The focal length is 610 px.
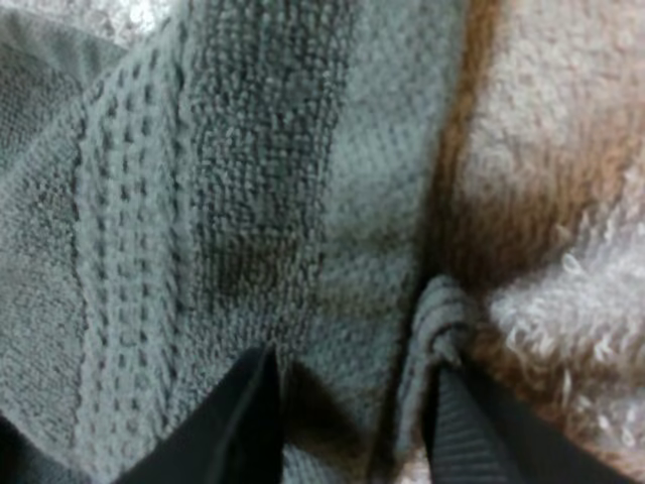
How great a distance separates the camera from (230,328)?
0.132 m

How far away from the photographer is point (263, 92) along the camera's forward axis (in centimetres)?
11.7

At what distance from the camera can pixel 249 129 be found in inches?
4.66

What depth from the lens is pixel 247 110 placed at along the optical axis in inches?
4.64

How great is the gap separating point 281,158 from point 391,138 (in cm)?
2.2

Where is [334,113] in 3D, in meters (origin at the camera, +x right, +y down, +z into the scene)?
(0.001, -0.026, 0.116)

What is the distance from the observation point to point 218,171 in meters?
0.121

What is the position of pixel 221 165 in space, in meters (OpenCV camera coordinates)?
(-0.021, -0.017, 0.121)

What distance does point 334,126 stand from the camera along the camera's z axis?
11.6cm

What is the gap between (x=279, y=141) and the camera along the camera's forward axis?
0.388 ft

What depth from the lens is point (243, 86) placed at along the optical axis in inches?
4.61

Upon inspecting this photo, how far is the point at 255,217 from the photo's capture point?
0.400 ft

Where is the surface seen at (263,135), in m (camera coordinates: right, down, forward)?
(-0.013, -0.022, 0.118)
